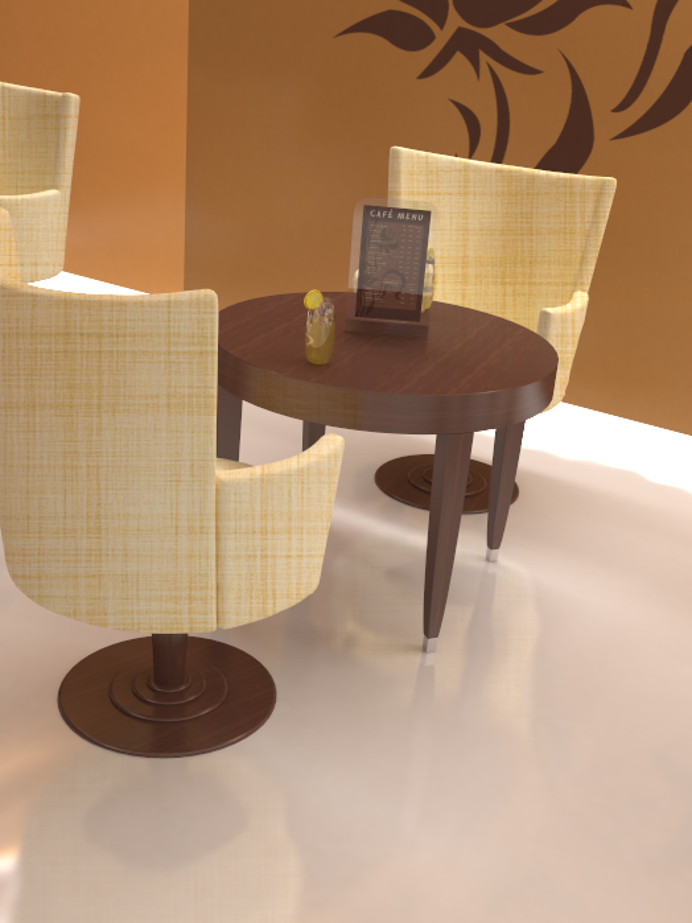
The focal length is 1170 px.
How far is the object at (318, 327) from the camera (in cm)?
265.8
